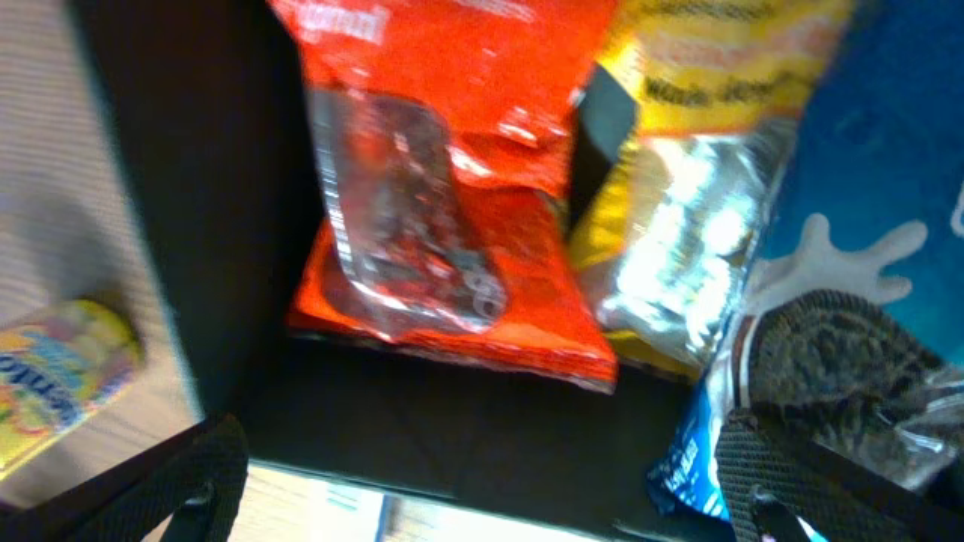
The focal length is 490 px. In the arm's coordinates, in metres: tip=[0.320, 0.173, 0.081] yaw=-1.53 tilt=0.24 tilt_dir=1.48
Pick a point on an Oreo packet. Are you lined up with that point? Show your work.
Oreo packet: at (841, 351)
Spot straight below the gripper: (517, 333)
Offset right in the picture ≈ 0.064 m
Offset up in the picture ≈ 0.021 m (measured in the arm's xy plane; from this camera angle, the point appears below the landing spot)
Picture right, in the arm's axes = (cos(yaw), sin(yaw)) = (cos(-1.53), sin(-1.53)) = (0.041, -0.999)
Picture up, in the arm's axes = (-sin(yaw), cos(yaw)) = (0.999, 0.041)
Move = offset right × picture right + offset up × picture up = 0.064 × (0.041, -0.999) + 0.021 × (0.999, 0.041) = (0.024, -0.063) m
Goal = tip + move = (0.320, 0.173) + (0.024, -0.063) = (0.344, 0.110) m
Distance to move = √(0.024² + (-0.063)²) = 0.067 m
Lined up (within 0.02 m)? 0.067 ≥ 0.02, so no
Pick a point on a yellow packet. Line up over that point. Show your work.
Yellow packet: at (68, 347)
Spot straight below the gripper: (517, 333)
Offset right in the picture ≈ -0.212 m
Offset up in the picture ≈ -0.052 m
Picture right, in the arm's axes = (cos(yaw), sin(yaw)) = (cos(-1.53), sin(-1.53)) = (0.041, -0.999)
Picture up, in the arm's axes = (-sin(yaw), cos(yaw)) = (0.999, 0.041)
Move = offset right × picture right + offset up × picture up = -0.212 × (0.041, -0.999) + (-0.052) × (0.999, 0.041) = (-0.061, 0.210) m
Goal = tip + move = (0.320, 0.173) + (-0.061, 0.210) = (0.259, 0.383) m
Distance to move = √((-0.061)² + 0.210²) = 0.219 m
Lined up before moving (within 0.02 m)? 0.219 ≥ 0.02, so no
